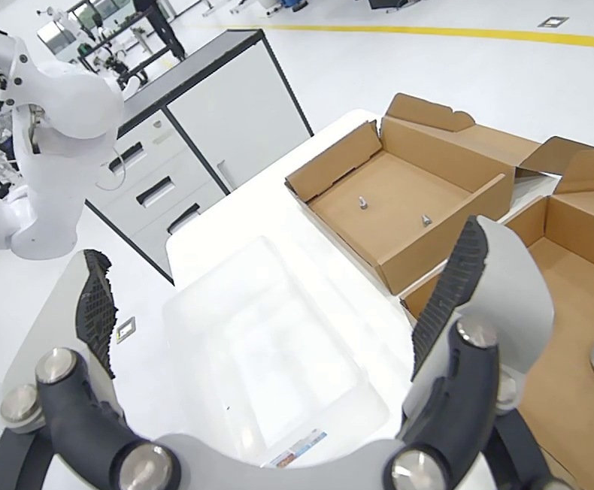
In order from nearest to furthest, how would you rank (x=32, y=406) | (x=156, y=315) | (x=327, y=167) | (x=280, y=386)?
(x=32, y=406) → (x=280, y=386) → (x=327, y=167) → (x=156, y=315)

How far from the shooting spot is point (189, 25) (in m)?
4.916

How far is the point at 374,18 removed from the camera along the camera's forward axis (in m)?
3.367

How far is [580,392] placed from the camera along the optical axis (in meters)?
0.337

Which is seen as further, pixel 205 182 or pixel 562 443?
pixel 205 182

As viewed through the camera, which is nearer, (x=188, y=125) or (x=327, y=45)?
(x=188, y=125)

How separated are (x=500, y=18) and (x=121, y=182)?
8.775 ft

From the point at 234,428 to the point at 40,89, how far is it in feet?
1.492

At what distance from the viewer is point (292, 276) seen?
1.995 ft

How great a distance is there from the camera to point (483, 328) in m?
0.080

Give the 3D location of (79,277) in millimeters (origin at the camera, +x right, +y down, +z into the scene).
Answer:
(-60, 9, 96)

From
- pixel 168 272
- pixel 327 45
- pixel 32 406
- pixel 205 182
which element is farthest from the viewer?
pixel 327 45

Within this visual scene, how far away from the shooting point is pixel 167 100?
101.9 centimetres

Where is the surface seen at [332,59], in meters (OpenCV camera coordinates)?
(0.287, -1.681, 3.171)

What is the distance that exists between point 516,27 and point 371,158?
7.379 feet

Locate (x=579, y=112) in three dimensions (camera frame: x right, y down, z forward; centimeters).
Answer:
(123.1, -58.0, 152.0)

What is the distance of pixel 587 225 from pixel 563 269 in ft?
0.196

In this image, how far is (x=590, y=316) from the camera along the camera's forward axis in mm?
374

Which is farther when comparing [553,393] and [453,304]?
[553,393]

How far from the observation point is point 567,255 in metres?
0.428

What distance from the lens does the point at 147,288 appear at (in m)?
2.121

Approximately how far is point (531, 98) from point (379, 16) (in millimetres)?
2273

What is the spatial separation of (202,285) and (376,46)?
2.944 m
